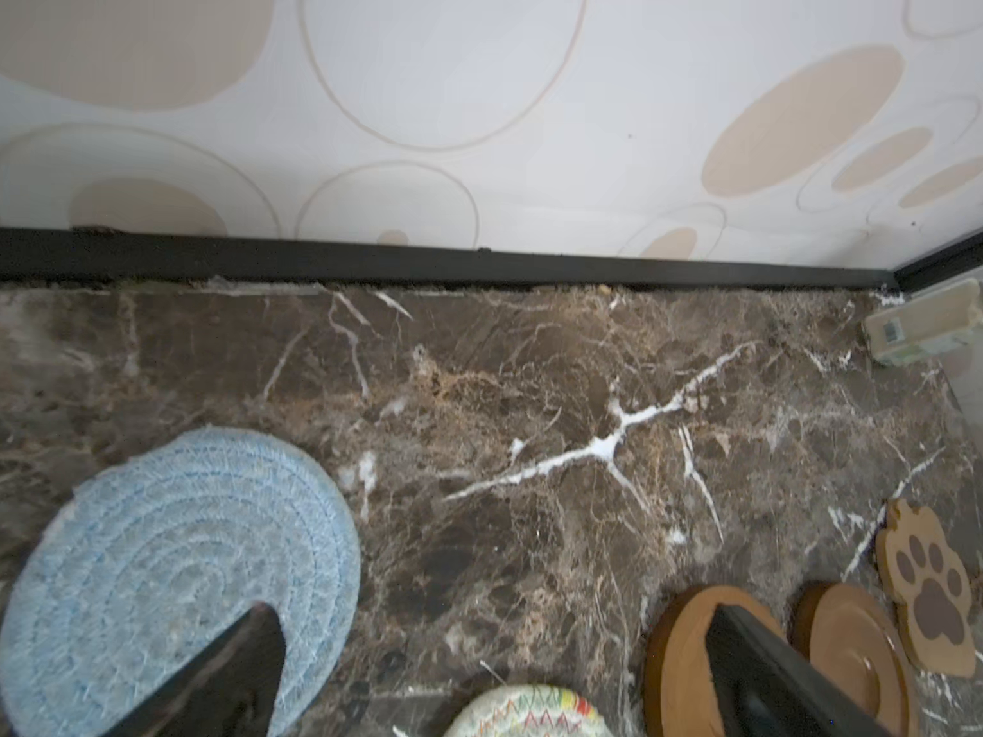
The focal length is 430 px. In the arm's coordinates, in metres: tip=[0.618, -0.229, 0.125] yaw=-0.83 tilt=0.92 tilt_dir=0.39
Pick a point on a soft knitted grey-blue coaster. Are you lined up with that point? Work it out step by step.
Soft knitted grey-blue coaster: at (209, 528)
Going straight down, the gripper lands at: (390, 604)
Offset right in the image ≈ -0.071 m
Offset up in the image ≈ 0.027 m
Image right, in the arm's axes = (cos(yaw), sin(yaw)) = (cos(-0.83), sin(-0.83)) = (0.675, -0.738)
Image up, in the arm's axes = (-sin(yaw), cos(yaw)) = (0.738, 0.675)
Move = offset right × image right + offset up × image up = -0.071 × (0.675, -0.738) + 0.027 × (0.738, 0.675) = (-0.028, 0.071) m
Target = tip + move = (0.618, -0.229) + (-0.028, 0.071) = (0.590, -0.158) m
Length of the move = √((-0.028)² + 0.071²) = 0.076 m
Lined up (within 0.02 m)? 0.076 ≥ 0.02, so no
